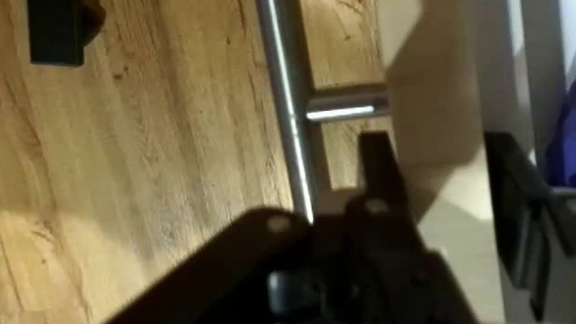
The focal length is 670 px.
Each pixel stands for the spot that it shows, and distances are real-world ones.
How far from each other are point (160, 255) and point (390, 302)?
39.97 inches

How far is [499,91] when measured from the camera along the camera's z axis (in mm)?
167

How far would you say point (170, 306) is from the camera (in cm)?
10.1

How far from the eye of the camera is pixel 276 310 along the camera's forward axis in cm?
12.1

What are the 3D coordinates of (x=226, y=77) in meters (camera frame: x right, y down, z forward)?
(-0.089, -0.123, 0.974)

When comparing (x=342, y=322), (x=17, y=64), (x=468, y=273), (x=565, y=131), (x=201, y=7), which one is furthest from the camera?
(x=17, y=64)

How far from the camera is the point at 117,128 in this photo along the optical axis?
3.352ft

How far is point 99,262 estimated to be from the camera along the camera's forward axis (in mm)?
1097

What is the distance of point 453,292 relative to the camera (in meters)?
0.096

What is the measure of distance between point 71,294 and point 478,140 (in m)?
1.075

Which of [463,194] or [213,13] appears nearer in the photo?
[463,194]

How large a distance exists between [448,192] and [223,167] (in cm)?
88.2

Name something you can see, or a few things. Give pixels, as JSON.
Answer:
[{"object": "bar handle", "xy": [293, 92]}]

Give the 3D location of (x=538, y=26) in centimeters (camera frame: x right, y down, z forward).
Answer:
(8.2, -4.4, 21.4)

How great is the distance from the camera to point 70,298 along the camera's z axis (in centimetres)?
112.4

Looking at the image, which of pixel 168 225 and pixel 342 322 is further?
pixel 168 225

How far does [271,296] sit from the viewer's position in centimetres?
11.6
